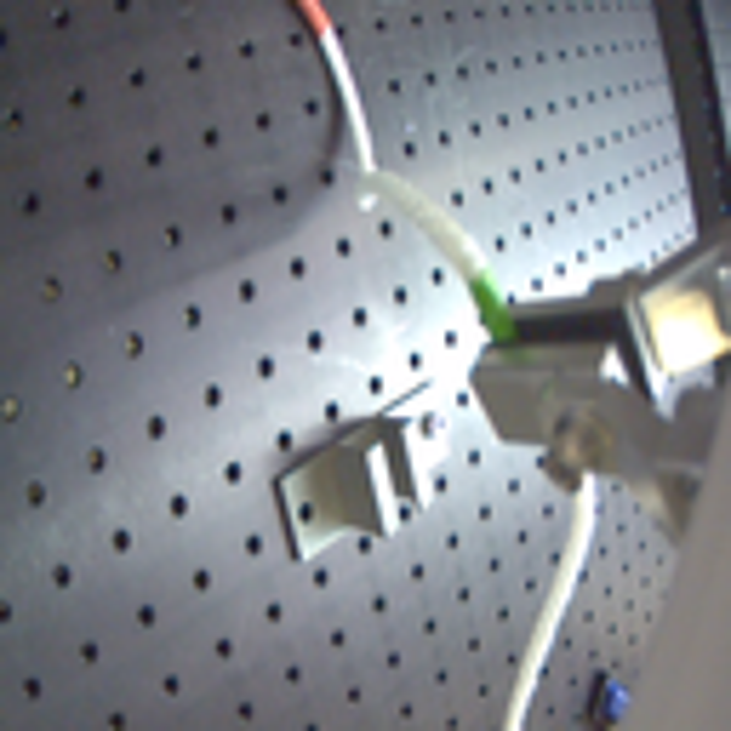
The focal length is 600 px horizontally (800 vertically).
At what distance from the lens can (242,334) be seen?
0.235 meters

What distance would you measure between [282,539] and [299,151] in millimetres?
124

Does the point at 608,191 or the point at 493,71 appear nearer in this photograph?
the point at 493,71

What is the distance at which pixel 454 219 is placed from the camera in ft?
0.983

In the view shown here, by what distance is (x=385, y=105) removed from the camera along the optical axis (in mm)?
274

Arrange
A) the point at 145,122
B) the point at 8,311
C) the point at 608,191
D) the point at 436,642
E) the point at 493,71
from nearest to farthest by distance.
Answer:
the point at 8,311, the point at 145,122, the point at 436,642, the point at 493,71, the point at 608,191

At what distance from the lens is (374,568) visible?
27.2 cm

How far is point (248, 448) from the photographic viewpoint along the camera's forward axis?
237 millimetres

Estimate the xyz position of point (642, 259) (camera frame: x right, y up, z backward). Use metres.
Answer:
(0.200, 0.061, -0.411)

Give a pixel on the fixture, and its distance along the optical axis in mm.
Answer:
(356, 476), 246 mm

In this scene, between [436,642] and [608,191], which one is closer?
[436,642]

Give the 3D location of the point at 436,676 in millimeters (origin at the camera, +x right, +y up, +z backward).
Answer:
(35, -122, -302)

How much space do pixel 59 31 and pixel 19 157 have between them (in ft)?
0.128

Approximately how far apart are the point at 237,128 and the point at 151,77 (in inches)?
1.53

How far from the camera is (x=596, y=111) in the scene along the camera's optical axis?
377mm

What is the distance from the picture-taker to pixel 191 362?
0.223 meters

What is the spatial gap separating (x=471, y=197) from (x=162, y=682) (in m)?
0.228

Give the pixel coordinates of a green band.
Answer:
(493,311)

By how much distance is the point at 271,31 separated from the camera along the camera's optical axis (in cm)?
24.0
